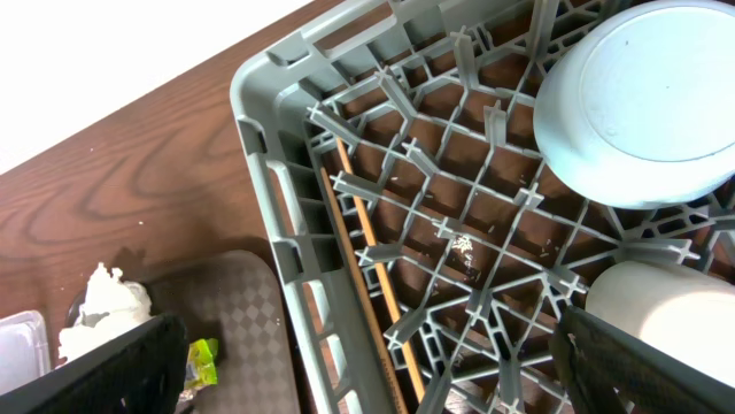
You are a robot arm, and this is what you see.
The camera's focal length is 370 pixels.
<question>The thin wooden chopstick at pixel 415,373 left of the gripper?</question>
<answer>no</answer>
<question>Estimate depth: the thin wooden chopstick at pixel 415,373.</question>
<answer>~11.3 inches</answer>
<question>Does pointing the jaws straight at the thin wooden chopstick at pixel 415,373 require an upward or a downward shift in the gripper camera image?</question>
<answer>down</answer>
